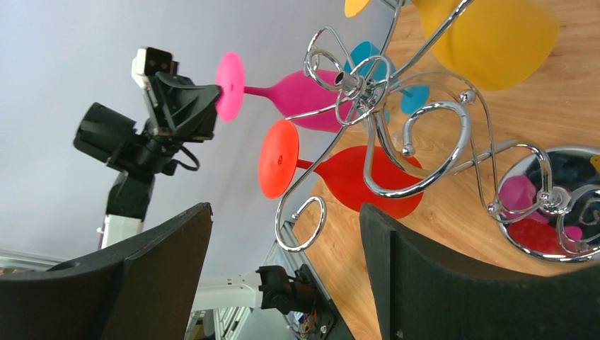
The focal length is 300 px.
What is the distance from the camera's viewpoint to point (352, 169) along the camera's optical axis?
1.045ft

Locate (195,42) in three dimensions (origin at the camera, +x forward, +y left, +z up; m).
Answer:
(0.734, 0.247, 0.306)

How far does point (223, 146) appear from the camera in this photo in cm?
84.2

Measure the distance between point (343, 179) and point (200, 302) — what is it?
1.443 ft

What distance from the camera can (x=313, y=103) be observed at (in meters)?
0.377

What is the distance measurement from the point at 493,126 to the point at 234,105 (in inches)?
15.67

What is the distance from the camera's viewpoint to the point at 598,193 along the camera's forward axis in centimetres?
32.1

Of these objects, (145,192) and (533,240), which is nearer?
(533,240)

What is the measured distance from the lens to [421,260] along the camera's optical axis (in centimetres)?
7.8

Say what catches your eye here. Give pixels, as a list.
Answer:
- wine glass rack [417,135]
- red glass [344,174]

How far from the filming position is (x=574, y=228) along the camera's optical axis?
1.076 ft

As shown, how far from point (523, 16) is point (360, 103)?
0.181m

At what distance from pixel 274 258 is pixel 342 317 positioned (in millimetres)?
377

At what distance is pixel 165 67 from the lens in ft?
1.449

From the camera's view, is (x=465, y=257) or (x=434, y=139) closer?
(x=465, y=257)

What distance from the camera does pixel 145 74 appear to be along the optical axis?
422mm

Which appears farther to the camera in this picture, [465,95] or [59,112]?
[59,112]

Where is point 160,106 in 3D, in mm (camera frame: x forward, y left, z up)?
(396, 178, 80)
